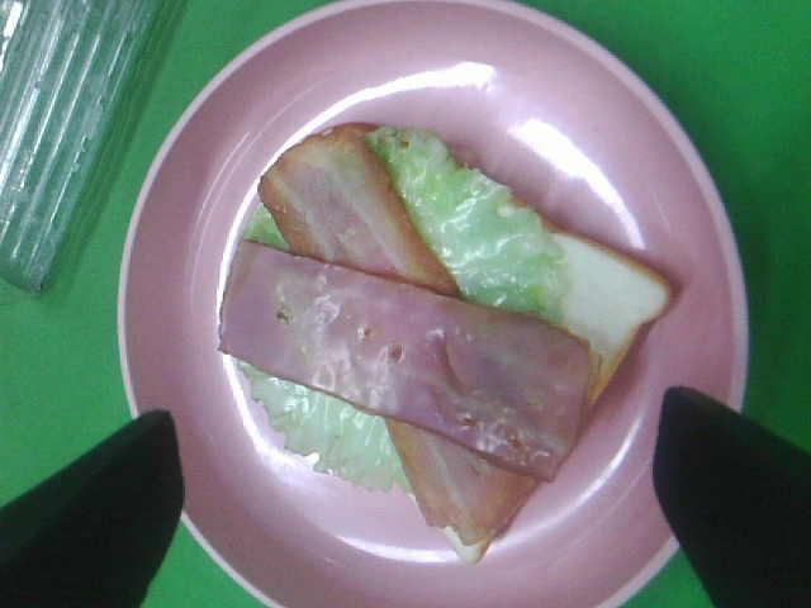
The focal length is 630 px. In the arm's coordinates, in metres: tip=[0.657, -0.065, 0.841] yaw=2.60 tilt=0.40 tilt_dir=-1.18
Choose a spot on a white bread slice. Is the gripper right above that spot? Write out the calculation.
White bread slice: pixel (615, 291)
Going straight down, the gripper lands at: (476, 359)
Gap right in the picture ~ 0.037 m
Gap up in the picture ~ 0.020 m
Picture right, in the arm's axes = (cos(yaw), sin(yaw)) = (cos(2.60), sin(2.60)) = (-0.857, 0.516)
Picture up, in the arm's axes = (-sin(yaw), cos(yaw)) = (-0.516, -0.857)
Move = gap right * picture right + gap up * picture up = 0.037 * (-0.857, 0.516) + 0.020 * (-0.516, -0.857) = (-0.042, 0.002) m
Goal = tip + move = (0.657, -0.065) + (-0.042, 0.002) = (0.615, -0.063) m
Length of the move = sqrt((-0.042)**2 + 0.002**2) = 0.042 m
Lined up (within 0.02 m)? 0.042 >= 0.02, so no
